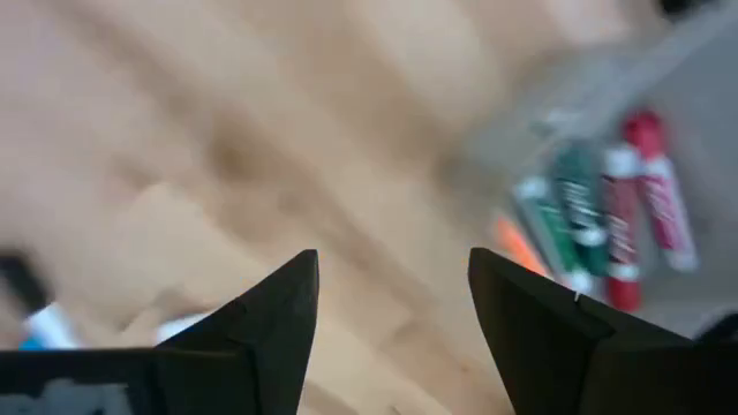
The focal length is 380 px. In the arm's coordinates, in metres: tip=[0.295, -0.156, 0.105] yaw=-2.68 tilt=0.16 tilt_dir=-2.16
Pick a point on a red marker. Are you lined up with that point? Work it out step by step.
Red marker: at (644, 127)
Where the gripper would land: (358, 182)
Gap right in the picture ≈ 0.174 m
Gap up in the picture ≈ 0.032 m
Picture right, in the arm's axes = (cos(yaw), sin(yaw)) = (cos(-2.68), sin(-2.68)) = (-0.895, -0.445)
Picture up, in the arm's axes = (-sin(yaw), cos(yaw)) = (0.445, -0.895)
Move = gap right * picture right + gap up * picture up = 0.174 * (-0.895, -0.445) + 0.032 * (0.445, -0.895) = (-0.141, -0.106) m
New position = tip + move = (0.295, -0.156) + (-0.141, -0.106) = (0.154, -0.262) m
Length of the move = sqrt((-0.141)^2 + (-0.106)^2) = 0.176 m
Lined up (within 0.02 m)? 0.176 >= 0.02, so no
